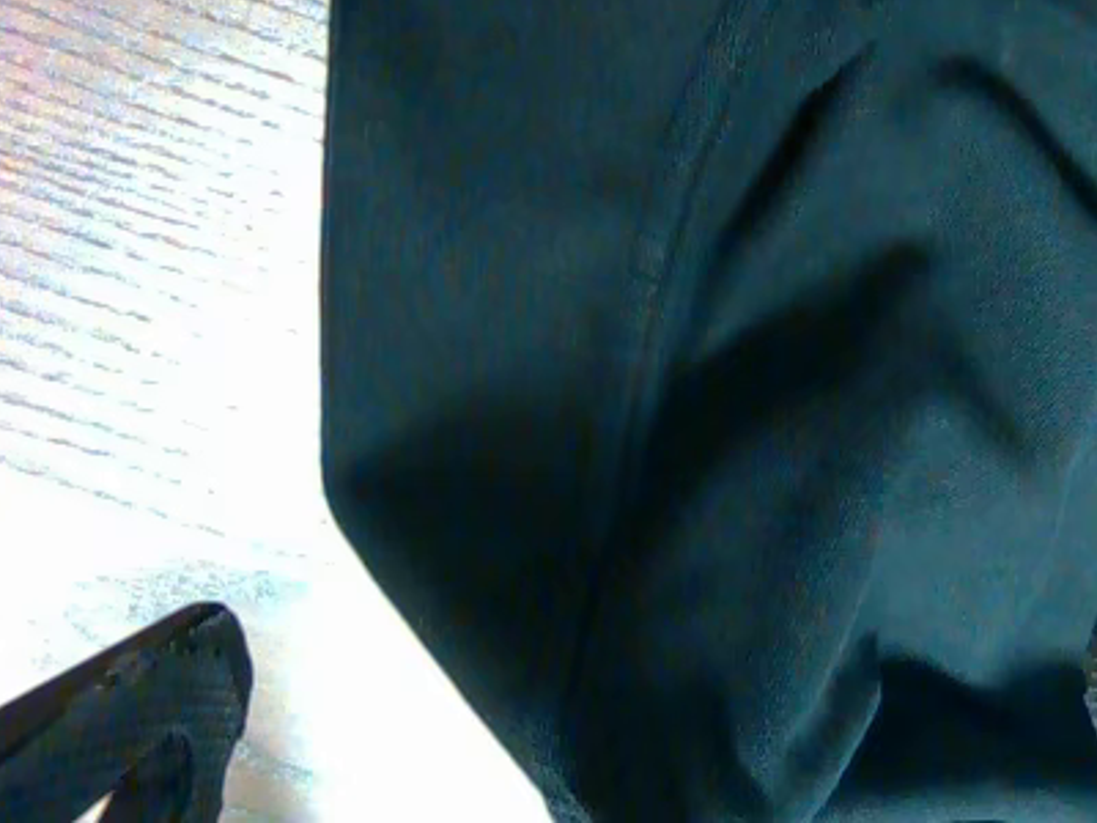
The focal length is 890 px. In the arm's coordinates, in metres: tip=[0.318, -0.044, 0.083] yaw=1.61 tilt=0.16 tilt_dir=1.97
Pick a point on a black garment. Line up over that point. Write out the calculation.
Black garment: pixel (933, 242)
Where the gripper would land: (598, 319)
Offset right in the picture ~ 0.069 m
Offset up in the picture ~ 0.014 m
Picture right, in the arm's axes = (cos(yaw), sin(yaw)) = (cos(1.61), sin(1.61)) = (-0.039, 0.999)
Picture up, in the arm's axes = (-sin(yaw), cos(yaw)) = (-0.999, -0.039)
Move = offset right * picture right + offset up * picture up = 0.069 * (-0.039, 0.999) + 0.014 * (-0.999, -0.039) = (-0.017, 0.068) m
Goal = tip + move = (0.318, -0.044) + (-0.017, 0.068) = (0.301, 0.024) m
Distance to move = sqrt((-0.017)**2 + 0.068**2) = 0.070 m
Lined up to begin with (within 0.02 m)? 0.070 >= 0.02, so no
